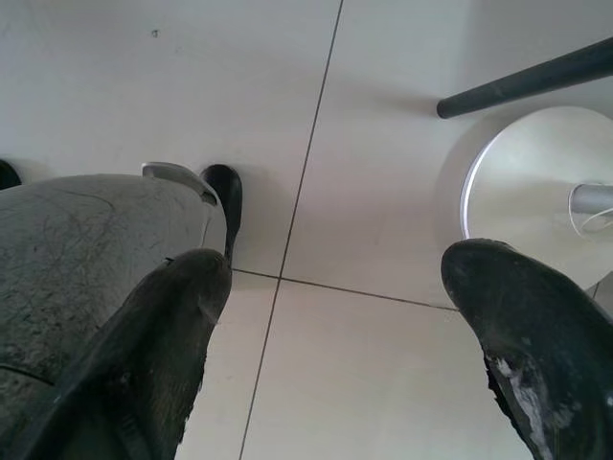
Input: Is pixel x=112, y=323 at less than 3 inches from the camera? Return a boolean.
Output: true
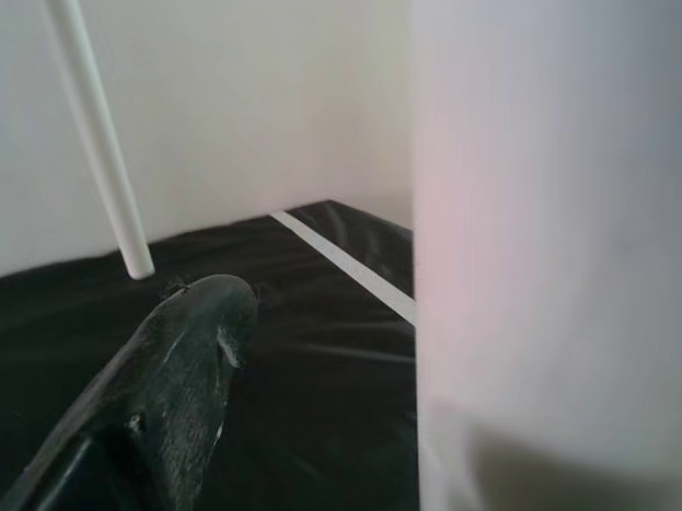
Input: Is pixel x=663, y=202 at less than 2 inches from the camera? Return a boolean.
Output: false
